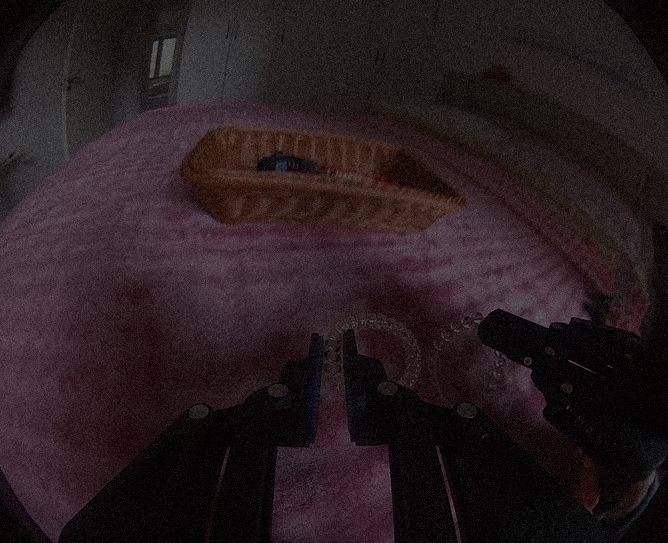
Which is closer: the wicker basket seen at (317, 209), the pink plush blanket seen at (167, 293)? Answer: the pink plush blanket
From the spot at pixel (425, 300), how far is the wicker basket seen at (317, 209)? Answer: 12.6 centimeters
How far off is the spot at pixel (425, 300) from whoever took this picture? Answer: 20.1 centimeters
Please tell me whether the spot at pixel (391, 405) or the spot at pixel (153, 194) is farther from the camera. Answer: the spot at pixel (153, 194)
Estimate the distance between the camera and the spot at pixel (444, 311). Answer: 19.7 centimeters
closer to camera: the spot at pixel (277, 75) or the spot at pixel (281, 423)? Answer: the spot at pixel (281, 423)
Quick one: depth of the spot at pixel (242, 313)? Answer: 15.3 centimeters
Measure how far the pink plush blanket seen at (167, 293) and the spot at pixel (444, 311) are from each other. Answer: 21.0 centimeters
